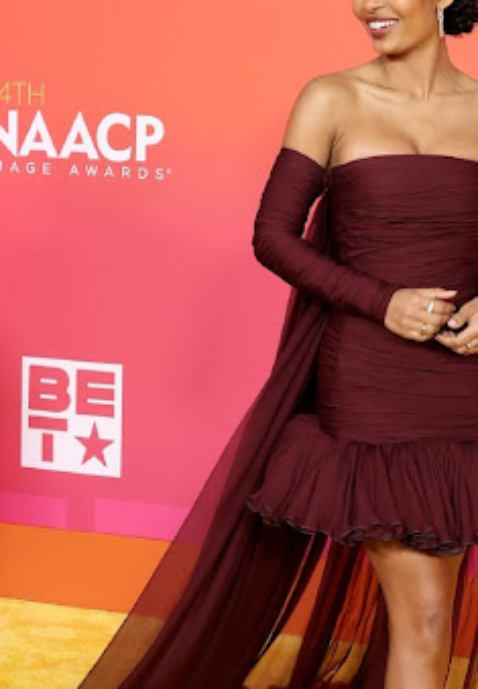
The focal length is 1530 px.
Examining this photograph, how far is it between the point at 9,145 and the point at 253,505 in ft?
6.08

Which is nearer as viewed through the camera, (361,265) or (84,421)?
(361,265)

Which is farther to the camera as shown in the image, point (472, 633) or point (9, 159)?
point (9, 159)

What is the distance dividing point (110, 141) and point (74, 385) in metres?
0.63

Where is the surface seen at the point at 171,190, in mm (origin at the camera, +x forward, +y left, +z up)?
(3826, 166, 385)

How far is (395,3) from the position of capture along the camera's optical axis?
7.36 ft

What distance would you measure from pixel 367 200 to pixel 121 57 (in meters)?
1.71

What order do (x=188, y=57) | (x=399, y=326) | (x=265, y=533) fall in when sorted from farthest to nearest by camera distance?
(x=188, y=57), (x=265, y=533), (x=399, y=326)

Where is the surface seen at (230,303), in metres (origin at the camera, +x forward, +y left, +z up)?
(3.79, 0.02, 0.10)

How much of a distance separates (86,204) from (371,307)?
1818 mm

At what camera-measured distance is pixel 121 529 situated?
397 centimetres

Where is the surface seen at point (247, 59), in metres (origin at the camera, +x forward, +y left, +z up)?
(3.71, -0.02, 0.69)

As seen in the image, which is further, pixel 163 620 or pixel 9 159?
pixel 9 159

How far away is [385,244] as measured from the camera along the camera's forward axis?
2.29 meters

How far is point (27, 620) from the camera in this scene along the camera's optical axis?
12.7 ft

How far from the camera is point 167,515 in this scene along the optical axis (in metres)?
3.91

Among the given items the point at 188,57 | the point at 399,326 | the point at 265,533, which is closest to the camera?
the point at 399,326

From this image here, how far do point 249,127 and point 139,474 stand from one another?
930mm

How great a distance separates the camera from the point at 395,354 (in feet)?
7.52

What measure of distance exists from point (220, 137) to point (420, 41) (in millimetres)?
1498

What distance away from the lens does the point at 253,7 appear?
3693 millimetres

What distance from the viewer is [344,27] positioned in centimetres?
360

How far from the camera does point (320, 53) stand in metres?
3.63
